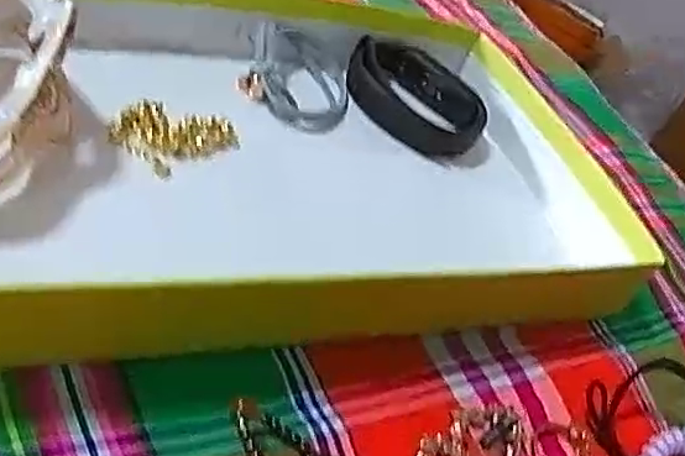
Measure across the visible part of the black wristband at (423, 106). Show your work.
True size ≈ 6.3 cm
Endpoints: (352, 52), (474, 144)
Size in the image = √((474 − 352)² + (144 − 52)²) = 153 px
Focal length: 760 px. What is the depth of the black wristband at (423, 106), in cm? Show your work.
Distance from the camera = focal length × true size ÷ size in the image = 760 × 6.3 ÷ 153 = 31.3 cm
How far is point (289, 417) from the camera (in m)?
0.20
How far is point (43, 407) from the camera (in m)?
0.17
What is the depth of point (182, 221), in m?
0.23
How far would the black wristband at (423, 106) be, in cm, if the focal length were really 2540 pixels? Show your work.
Distance from the camera = focal length × true size ÷ size in the image = 2540 × 6.3 ÷ 153 = 104.6 cm
